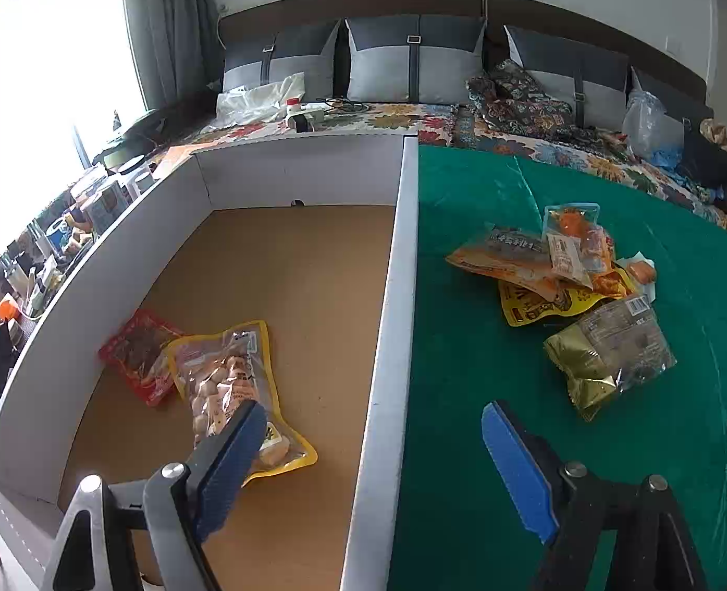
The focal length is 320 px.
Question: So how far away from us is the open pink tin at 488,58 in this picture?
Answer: not in this picture

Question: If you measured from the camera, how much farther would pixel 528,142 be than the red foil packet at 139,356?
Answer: about 555 mm

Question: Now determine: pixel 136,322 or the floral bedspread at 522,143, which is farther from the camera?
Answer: the floral bedspread at 522,143

